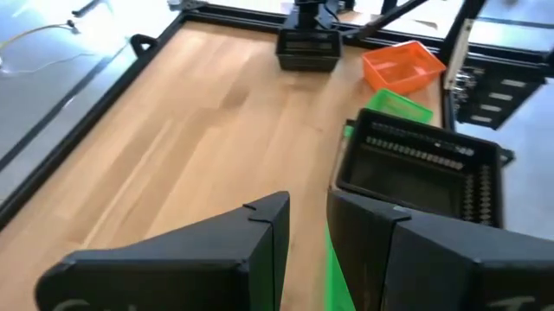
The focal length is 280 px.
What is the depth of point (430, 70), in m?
0.671
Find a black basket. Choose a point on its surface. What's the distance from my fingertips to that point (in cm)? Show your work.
Where the fingertips would meet: at (305, 206), depth: about 11.0 cm
Black basket: at (415, 168), depth: about 37.8 cm
Forward = object depth - fingertip depth = 37.8 - 11.0 = 26.8 cm
Right of the fingertips: about 17.6 cm
Down from the fingertips: about -0.4 cm
Distance = sqrt(forward^2 + right^2 + down^2) = sqrt(26.8^2 + 17.6^2 + (-0.4)^2) = 32.1 cm
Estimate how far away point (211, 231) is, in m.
0.062
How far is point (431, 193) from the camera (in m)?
0.361
